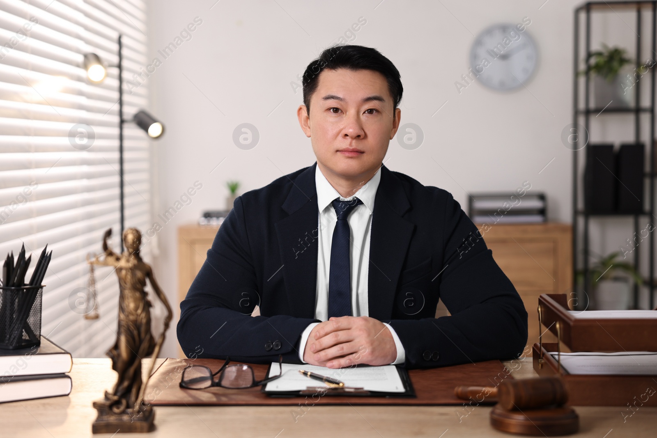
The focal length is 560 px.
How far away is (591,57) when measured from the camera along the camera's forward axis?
11.8 feet

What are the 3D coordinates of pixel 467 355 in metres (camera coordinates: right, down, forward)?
(0.32, 0.31, 1.28)

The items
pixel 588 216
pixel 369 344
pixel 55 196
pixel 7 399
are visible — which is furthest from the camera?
pixel 588 216

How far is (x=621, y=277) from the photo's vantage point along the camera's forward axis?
3701mm

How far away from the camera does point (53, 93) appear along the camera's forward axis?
94.7 inches

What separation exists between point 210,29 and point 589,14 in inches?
97.7

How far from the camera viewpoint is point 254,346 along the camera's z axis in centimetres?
128

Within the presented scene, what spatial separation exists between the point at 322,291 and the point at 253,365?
503 mm

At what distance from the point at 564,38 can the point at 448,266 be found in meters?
2.75

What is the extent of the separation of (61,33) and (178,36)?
1394mm

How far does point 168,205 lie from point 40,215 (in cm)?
170

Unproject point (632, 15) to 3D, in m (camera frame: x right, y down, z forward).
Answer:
(2.02, -1.35, 3.75)

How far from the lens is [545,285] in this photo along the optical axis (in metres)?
3.48

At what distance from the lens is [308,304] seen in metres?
1.70

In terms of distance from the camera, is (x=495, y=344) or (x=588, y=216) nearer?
(x=495, y=344)

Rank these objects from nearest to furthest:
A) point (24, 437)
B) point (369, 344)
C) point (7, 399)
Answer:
point (24, 437) → point (7, 399) → point (369, 344)

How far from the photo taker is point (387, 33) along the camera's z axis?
12.5 ft

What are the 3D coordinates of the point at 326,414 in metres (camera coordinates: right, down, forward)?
(0.00, 0.33, 0.96)

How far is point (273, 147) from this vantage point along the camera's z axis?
389 cm

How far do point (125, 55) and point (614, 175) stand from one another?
3.12 m

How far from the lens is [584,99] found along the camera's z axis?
3838mm

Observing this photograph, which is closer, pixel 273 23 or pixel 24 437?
pixel 24 437

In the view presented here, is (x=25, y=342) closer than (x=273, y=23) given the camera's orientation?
Yes
